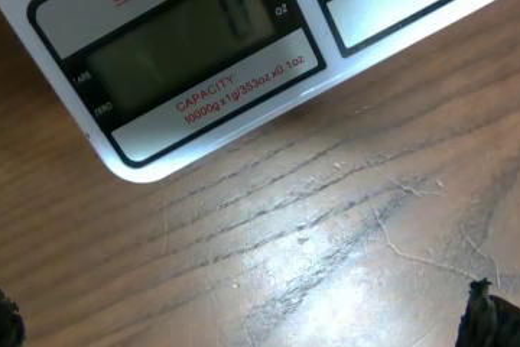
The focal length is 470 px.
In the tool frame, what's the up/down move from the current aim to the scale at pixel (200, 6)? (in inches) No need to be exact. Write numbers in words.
Up: two inches.

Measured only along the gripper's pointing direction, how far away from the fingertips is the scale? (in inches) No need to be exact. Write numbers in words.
Three inches.

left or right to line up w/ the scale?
Left.

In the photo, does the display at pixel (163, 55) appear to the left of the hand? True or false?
True.

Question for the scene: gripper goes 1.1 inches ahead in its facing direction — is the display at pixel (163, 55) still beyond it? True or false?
True.

